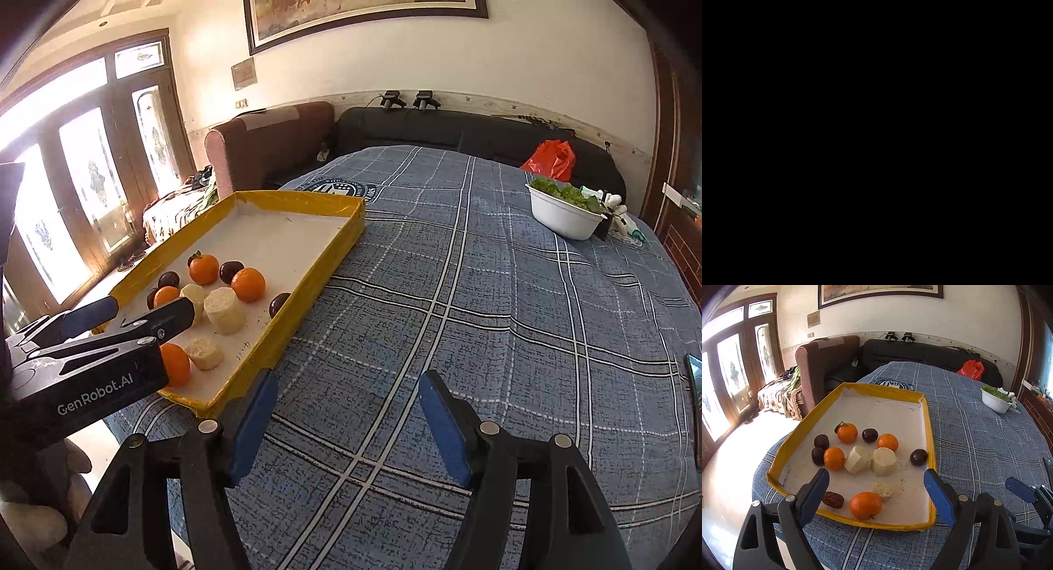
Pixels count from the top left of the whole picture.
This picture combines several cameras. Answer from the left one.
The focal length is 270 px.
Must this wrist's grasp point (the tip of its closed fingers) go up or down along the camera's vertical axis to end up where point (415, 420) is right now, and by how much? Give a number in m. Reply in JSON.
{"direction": "down", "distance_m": 0.041}

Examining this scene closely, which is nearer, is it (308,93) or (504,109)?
(504,109)

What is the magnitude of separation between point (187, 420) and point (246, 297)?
12.8cm

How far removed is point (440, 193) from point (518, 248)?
7.16 inches

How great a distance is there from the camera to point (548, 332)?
19.6 cm

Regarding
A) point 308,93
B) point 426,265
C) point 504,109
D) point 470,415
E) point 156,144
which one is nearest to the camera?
point 470,415

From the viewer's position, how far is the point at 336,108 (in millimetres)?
1589

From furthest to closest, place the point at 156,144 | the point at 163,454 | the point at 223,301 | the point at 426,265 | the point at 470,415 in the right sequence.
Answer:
the point at 156,144
the point at 426,265
the point at 223,301
the point at 470,415
the point at 163,454

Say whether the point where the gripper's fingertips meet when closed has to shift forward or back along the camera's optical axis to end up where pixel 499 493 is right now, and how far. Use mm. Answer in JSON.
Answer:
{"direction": "back", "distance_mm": 84}

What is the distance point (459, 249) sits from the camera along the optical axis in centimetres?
29.5

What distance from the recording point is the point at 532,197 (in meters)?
0.31

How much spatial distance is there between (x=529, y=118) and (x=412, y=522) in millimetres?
1812

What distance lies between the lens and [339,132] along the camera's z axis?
1.47m

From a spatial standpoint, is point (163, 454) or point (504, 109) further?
point (504, 109)

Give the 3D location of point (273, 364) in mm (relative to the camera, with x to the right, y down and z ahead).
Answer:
(-56, 47, 194)

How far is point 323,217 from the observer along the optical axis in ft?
1.22

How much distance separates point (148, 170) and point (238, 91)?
132.1 cm

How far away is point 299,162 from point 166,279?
1.49 metres

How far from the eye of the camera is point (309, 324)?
23.2cm

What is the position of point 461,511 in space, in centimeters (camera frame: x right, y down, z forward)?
(6.6, 12.0, 10.9)

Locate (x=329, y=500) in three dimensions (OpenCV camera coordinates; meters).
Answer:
(-0.010, 0.113, 0.123)

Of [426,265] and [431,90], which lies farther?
[431,90]

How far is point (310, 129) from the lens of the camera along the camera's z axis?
4.766 feet

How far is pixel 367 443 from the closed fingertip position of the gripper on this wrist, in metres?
0.06

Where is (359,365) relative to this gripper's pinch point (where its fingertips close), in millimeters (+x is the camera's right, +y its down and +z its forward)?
(8, 11, 71)

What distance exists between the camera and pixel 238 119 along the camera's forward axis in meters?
1.07

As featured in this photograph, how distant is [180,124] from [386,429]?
141.50 inches
